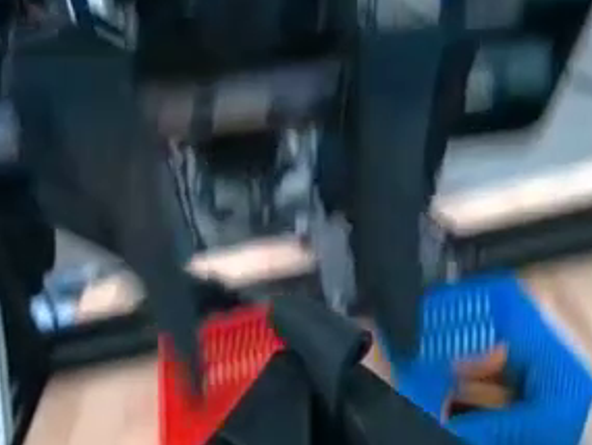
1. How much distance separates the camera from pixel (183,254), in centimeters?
14.4
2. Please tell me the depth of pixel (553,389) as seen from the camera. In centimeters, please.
45.1
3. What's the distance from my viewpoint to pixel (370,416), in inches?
3.1
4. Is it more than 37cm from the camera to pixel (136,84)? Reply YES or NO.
NO
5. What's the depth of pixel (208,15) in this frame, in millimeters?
172
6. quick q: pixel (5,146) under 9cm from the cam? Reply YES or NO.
NO
